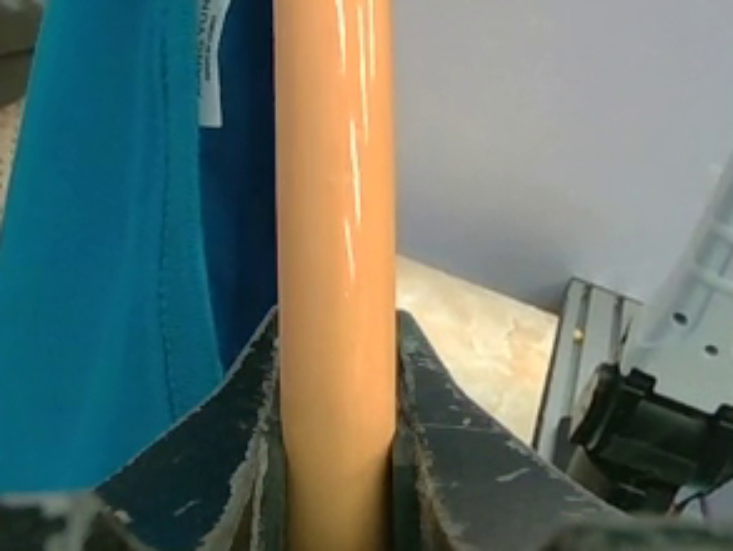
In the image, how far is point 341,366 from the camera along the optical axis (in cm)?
9.2

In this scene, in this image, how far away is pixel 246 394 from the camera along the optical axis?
0.354 feet

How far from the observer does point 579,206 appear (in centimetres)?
86.9

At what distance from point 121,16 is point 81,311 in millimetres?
58

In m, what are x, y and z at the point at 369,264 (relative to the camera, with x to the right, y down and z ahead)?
(0.000, -0.001, 0.092)

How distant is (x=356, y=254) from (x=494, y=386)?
0.66 m

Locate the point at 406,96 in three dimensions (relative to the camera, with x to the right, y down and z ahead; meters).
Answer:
(0.035, -0.159, 0.858)

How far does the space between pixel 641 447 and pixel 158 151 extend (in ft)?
1.40

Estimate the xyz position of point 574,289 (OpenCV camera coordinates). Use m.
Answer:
(0.187, 0.011, 0.891)

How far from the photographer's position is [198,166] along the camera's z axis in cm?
15.1

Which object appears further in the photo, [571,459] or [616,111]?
[616,111]

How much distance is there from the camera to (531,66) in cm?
82.2

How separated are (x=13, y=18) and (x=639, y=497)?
0.48m

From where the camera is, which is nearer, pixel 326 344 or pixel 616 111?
pixel 326 344

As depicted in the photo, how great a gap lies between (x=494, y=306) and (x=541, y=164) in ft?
0.44

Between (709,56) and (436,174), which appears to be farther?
(436,174)

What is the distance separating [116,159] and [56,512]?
13.9 cm

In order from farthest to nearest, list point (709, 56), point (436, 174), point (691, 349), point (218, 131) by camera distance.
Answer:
point (436, 174)
point (709, 56)
point (691, 349)
point (218, 131)

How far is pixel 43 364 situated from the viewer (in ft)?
0.64

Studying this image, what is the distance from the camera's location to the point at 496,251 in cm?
90.8

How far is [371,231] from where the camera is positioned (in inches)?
3.63

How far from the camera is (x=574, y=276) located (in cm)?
90.2

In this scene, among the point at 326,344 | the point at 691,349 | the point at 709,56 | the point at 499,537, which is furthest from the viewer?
the point at 709,56
